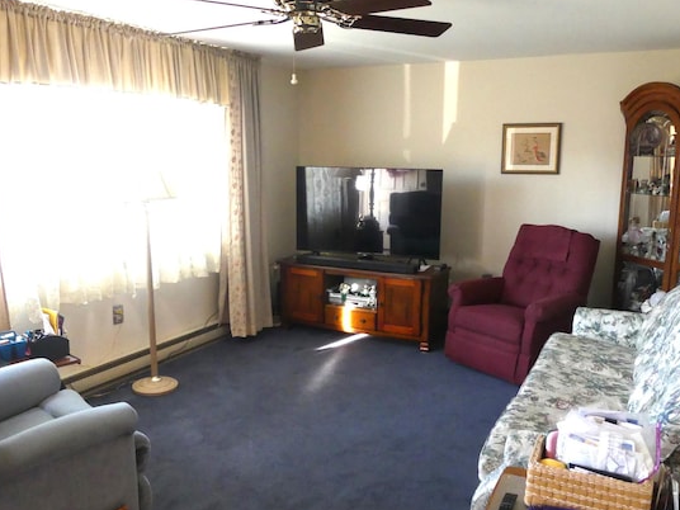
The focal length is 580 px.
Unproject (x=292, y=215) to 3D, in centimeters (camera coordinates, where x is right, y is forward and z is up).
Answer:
(-46, 566, 38)

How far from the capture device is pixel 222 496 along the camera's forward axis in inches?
103

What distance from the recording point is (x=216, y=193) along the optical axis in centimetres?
468

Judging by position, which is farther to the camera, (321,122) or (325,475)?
(321,122)

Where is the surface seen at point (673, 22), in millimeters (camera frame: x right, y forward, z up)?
(1950, 3404, 1362)

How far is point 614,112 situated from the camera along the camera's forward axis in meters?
4.49

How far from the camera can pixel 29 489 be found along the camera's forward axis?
6.47ft

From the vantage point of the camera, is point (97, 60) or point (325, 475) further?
point (97, 60)

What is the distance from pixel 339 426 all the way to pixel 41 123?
2.42 meters

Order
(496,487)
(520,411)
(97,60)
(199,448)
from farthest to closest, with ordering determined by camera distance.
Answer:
(97,60), (199,448), (520,411), (496,487)

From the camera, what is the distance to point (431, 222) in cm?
474

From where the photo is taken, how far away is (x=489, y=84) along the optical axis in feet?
16.0

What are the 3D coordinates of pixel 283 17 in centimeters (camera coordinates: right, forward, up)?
(-25, 268, 108)

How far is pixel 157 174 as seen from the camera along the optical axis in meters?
3.59

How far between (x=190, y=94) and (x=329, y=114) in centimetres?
164

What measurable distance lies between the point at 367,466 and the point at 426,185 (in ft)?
8.25

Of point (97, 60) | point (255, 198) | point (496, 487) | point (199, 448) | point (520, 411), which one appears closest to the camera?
point (496, 487)

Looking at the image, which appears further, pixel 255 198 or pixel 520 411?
pixel 255 198

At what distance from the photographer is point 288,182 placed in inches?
220

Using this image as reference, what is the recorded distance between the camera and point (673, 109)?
393 centimetres

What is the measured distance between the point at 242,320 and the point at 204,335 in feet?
1.10

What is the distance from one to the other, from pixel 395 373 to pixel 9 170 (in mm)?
2707

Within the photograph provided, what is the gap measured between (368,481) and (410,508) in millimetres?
275
